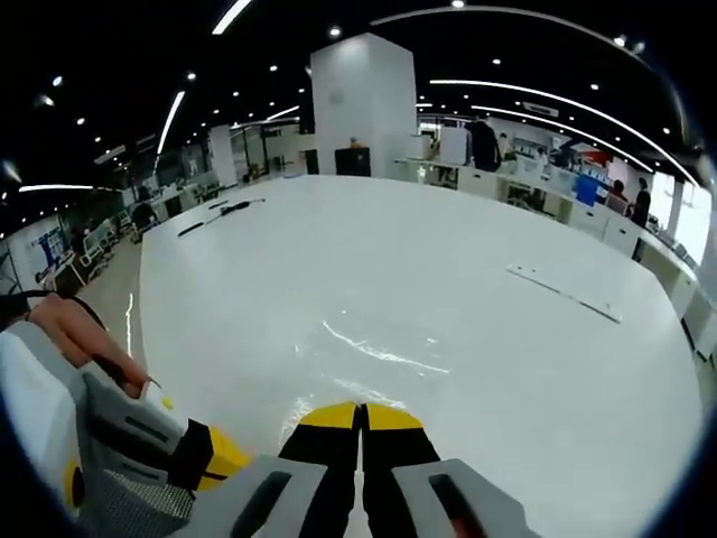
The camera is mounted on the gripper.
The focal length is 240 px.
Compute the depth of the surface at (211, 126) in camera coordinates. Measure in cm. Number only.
343.6
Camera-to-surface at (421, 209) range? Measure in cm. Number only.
71.4
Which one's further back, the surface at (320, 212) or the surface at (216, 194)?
surface at (216, 194)
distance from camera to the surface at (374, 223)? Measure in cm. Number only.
60.7
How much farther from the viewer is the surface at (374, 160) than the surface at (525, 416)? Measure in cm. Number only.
179.9
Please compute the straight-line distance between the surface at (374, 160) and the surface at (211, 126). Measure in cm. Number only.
422.9
